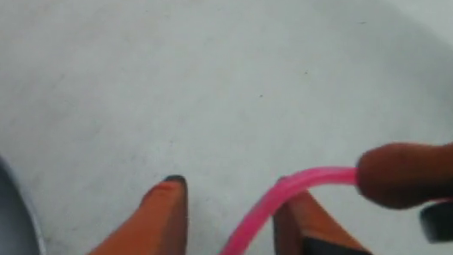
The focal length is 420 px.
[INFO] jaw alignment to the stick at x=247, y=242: 10 mm to the right and 109 mm down
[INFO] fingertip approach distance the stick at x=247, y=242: 115 mm
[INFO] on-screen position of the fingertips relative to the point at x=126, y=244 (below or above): above
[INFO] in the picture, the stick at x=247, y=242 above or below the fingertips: below
